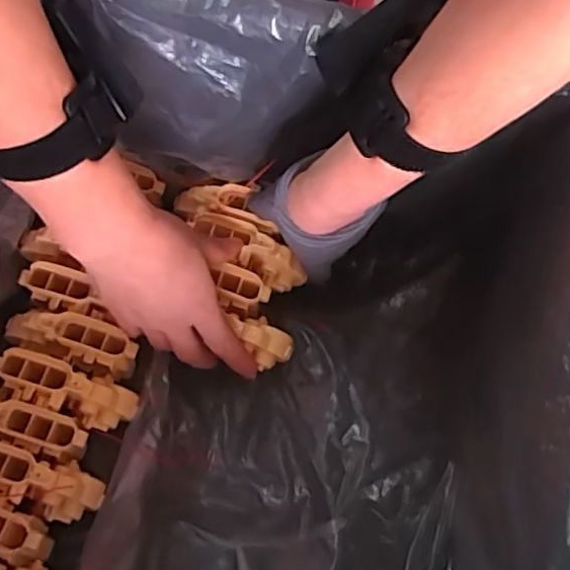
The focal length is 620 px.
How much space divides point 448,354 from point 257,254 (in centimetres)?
16.1

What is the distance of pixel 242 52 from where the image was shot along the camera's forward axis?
15.12 inches

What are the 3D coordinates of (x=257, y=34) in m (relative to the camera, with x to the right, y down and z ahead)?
(-0.017, -0.152, 0.371)

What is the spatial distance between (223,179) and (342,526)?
0.898 ft

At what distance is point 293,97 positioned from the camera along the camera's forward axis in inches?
15.83

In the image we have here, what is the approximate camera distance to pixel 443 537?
0.40 m

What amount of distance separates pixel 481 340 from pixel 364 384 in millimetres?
120

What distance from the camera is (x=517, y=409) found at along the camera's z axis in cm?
32.9

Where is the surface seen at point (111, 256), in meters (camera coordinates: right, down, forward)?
(-0.099, -0.017, 0.352)

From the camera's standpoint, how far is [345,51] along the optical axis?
13.42 inches

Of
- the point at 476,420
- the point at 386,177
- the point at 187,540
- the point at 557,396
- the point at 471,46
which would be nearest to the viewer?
the point at 471,46

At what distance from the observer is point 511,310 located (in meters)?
0.37

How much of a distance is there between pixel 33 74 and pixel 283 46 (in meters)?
0.16

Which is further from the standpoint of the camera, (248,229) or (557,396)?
(248,229)

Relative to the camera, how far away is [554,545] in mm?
263

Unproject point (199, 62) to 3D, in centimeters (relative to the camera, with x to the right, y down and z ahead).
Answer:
(-5.5, -14.4, 39.5)

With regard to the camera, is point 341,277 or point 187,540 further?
point 341,277

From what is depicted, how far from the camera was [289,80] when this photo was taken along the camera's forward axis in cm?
39.0

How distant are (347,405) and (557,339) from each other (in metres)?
0.22

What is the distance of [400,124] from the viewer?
30.3 centimetres

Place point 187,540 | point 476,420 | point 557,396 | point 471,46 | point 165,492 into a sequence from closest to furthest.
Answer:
point 471,46 → point 557,396 → point 476,420 → point 187,540 → point 165,492

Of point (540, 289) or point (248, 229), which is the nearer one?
point (540, 289)

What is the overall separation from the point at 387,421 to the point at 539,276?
178mm
